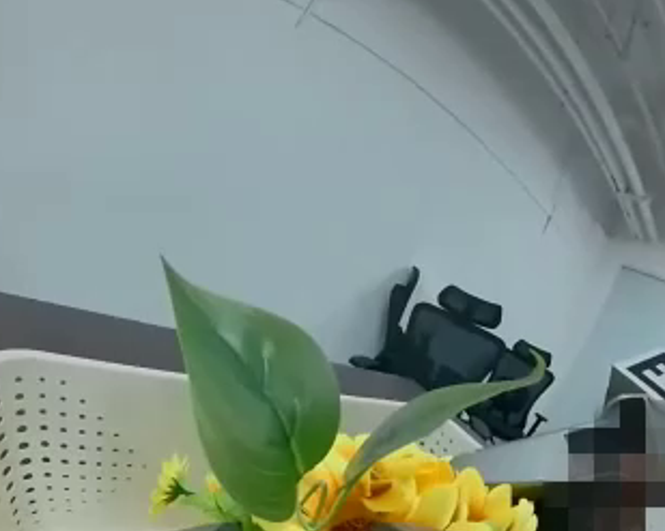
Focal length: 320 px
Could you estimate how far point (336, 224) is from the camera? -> 184.1 cm
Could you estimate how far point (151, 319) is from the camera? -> 150.8 cm
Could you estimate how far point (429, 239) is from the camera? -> 211.2 cm
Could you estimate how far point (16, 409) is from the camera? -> 11.3 cm
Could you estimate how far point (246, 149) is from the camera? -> 158.8 cm
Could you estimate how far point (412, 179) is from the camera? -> 198.7 cm
